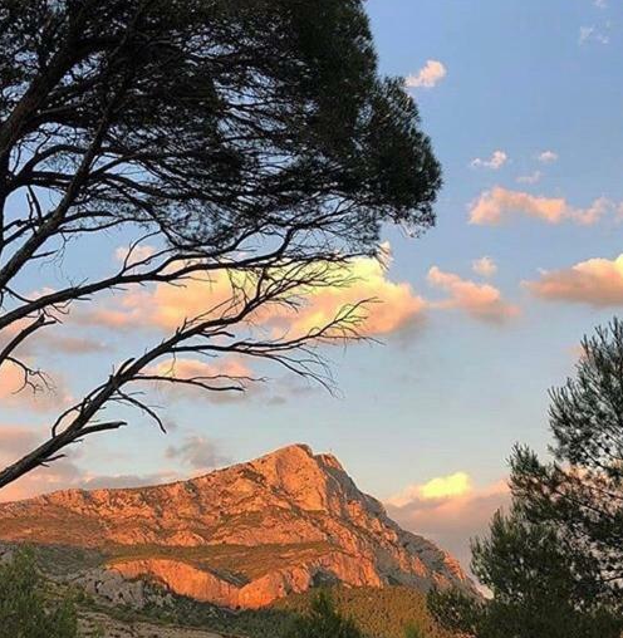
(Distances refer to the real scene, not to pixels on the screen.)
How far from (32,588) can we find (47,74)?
1319 cm

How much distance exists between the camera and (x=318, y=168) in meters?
7.11

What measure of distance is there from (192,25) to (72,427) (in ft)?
11.1

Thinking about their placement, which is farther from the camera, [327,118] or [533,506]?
[533,506]

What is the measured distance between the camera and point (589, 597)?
13.9m

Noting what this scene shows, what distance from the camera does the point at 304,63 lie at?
670cm

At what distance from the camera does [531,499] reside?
15.0 metres

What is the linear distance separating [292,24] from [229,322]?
2584 mm

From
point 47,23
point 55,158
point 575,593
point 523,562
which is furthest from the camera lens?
point 523,562

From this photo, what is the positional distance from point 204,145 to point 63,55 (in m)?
1.51

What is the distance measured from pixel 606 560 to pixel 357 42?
35.4 feet

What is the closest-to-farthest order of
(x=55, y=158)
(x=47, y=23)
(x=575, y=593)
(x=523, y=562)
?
(x=47, y=23) → (x=55, y=158) → (x=575, y=593) → (x=523, y=562)

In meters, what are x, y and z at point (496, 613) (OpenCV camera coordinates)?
(4.60, 7.33, 18.77)

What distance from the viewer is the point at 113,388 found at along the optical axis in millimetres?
5386

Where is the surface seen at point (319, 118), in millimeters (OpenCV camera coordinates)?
(67, -1764, 6749)

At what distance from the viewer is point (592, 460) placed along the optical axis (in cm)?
1450

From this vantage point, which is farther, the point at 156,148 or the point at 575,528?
the point at 575,528

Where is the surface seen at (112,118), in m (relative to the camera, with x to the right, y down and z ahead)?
(-1.67, -1.68, 6.34)

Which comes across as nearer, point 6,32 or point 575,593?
point 6,32

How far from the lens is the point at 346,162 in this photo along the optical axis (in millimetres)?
6951

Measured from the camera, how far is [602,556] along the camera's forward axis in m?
13.8

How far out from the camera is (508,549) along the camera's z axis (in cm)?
1878

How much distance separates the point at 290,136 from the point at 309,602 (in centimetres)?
1657
